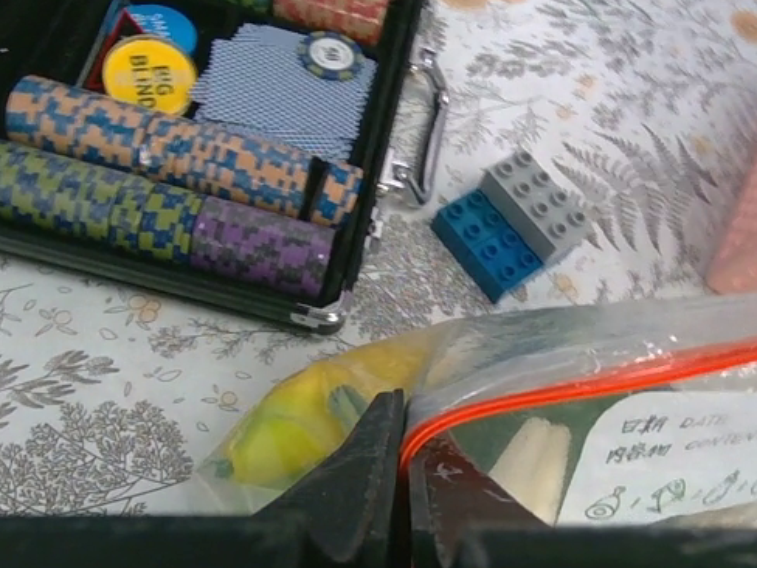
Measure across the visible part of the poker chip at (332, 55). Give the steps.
Actual size ≈ 3.9 cm
Edge pixels: (298, 55), (362, 55)
Size in pixels = 362 - 298 = 64 px
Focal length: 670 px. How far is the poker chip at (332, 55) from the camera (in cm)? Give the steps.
Depth = focal length * actual size / size in pixels = 670 * 3.9 / 64 = 40.8 cm
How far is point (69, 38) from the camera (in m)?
0.378
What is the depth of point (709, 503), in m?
0.185
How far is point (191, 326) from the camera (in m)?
0.351
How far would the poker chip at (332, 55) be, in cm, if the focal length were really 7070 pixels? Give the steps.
Depth = focal length * actual size / size in pixels = 7070 * 3.9 / 64 = 430.8 cm
